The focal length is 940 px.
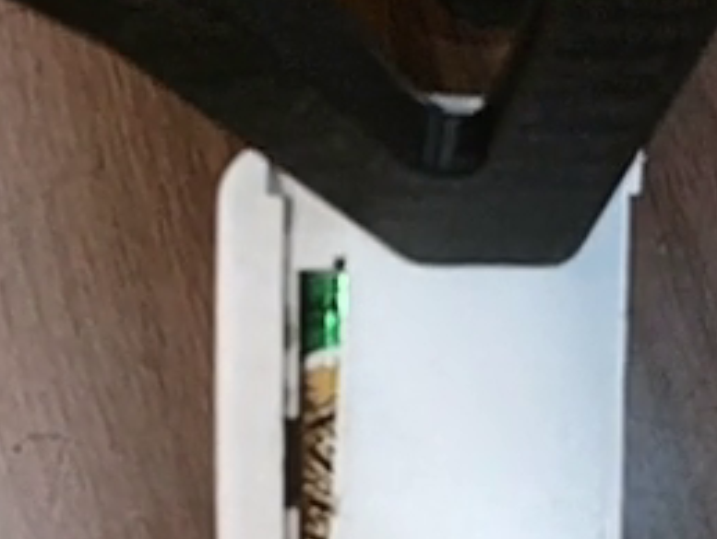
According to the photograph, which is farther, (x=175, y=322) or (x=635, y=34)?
(x=175, y=322)

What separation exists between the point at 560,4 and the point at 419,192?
2.4 cm

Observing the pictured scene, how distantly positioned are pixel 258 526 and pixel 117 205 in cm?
4.0

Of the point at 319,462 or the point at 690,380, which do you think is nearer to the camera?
the point at 319,462

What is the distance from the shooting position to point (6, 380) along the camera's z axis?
0.095 metres

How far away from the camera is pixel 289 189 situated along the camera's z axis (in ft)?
0.265

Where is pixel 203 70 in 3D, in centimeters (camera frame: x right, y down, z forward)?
(-0.9, -1.2, 5.6)

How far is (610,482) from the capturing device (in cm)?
7.7

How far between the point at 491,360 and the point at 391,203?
0.057ft

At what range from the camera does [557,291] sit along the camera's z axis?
7.7 cm

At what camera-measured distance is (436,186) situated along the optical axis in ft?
0.215

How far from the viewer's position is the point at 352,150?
0.063m

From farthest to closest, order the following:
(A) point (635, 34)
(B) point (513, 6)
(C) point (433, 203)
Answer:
(B) point (513, 6), (C) point (433, 203), (A) point (635, 34)

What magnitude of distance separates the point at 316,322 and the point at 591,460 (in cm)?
2.6

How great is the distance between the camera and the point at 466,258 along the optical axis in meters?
0.075

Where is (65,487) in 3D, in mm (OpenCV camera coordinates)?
(-31, 23, 94)

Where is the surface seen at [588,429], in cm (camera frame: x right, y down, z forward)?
(1.9, 1.3, 7.6)

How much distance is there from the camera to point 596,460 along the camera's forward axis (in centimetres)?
7.6

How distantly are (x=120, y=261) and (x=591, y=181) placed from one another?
0.179 feet

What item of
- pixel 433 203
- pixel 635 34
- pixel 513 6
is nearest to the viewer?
pixel 635 34

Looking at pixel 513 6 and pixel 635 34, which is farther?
pixel 513 6

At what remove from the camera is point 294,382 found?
7.8cm

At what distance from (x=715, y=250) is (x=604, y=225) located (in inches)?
1.22
